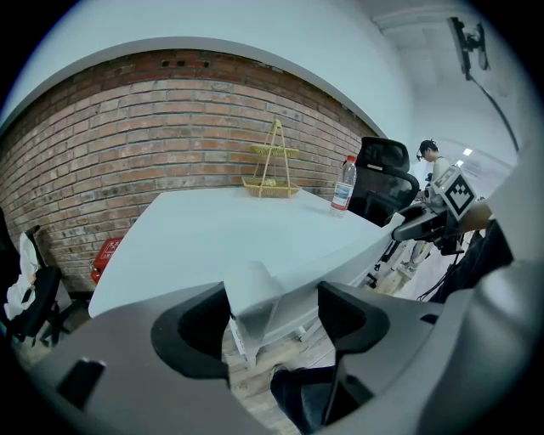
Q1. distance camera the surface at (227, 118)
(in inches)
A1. 19.8

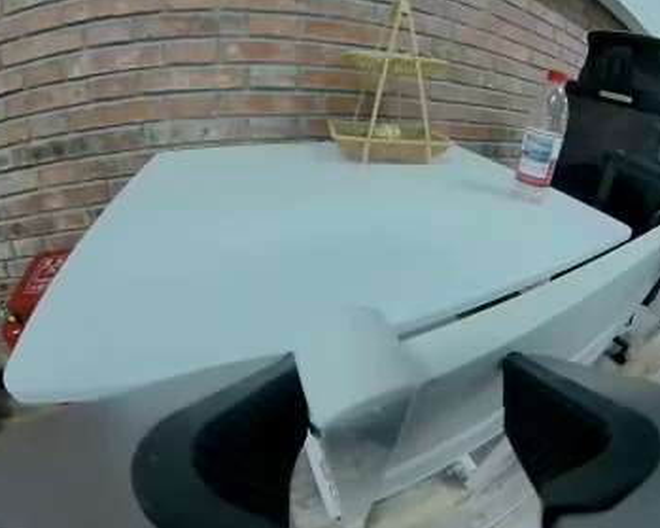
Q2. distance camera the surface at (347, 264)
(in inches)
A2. 11.3

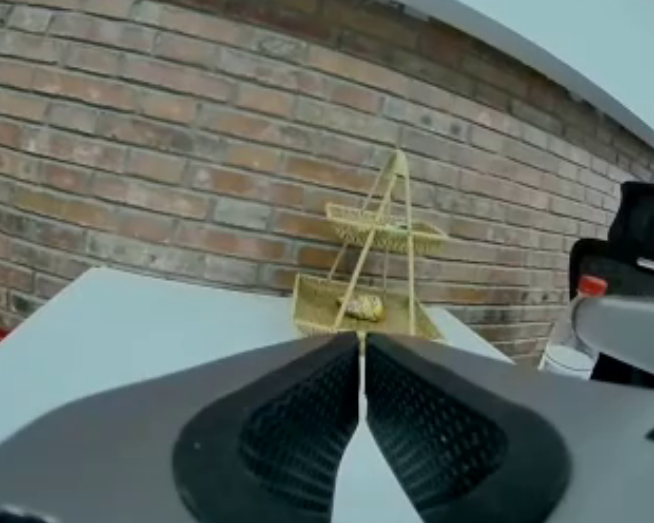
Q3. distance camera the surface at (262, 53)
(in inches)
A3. 21.1

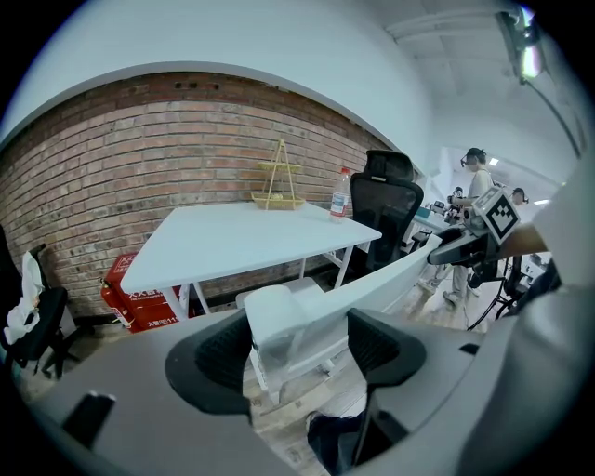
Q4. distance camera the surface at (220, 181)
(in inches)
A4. 25.8

